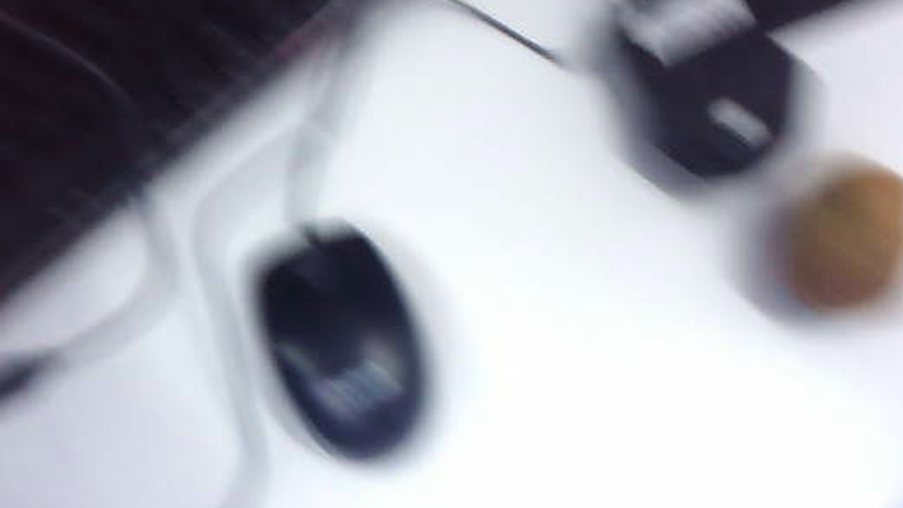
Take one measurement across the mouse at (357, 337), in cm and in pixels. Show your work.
Physical size ≈ 5.7 cm
Edges: (275, 366), (411, 319)
Size in pixels = √((411 − 275)² + (366 − 319)²) = 144 px
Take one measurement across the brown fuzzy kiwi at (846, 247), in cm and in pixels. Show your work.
Physical size ≈ 5.8 cm
Edges: (842, 305), (852, 168)
Size in pixels = √((852 − 842)² + (305 − 168)²) = 137 px
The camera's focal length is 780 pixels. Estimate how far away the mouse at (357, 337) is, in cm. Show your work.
Depth = focal length × physical size / size in pixels = 780 × 5.7 / 144 = 30.9 cm
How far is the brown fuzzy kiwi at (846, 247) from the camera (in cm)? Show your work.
Depth = focal length × physical size / size in pixels = 780 × 5.8 / 137 = 33.0 cm
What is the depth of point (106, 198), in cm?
33.5
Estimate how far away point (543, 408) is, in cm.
34.1
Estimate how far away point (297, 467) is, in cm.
32.5
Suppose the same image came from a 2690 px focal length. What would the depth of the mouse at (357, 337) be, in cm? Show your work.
Depth = focal length × physical size / size in pixels = 2690 × 5.7 / 144 = 106.5 cm
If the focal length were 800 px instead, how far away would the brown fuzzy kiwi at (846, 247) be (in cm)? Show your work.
Depth = focal length × physical size / size in pixels = 800 × 5.8 / 137 = 33.9 cm
